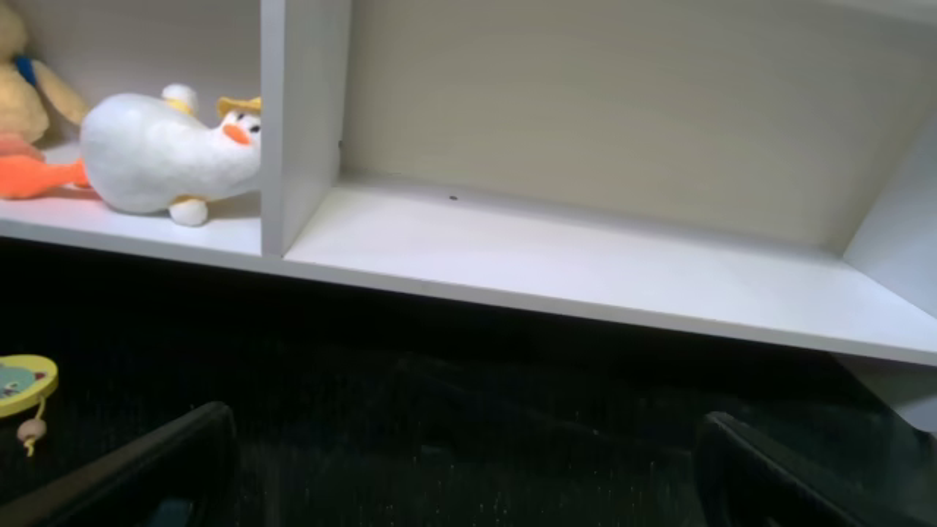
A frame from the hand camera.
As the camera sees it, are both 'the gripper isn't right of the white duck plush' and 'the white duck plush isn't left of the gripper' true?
no
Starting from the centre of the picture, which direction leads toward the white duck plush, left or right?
left
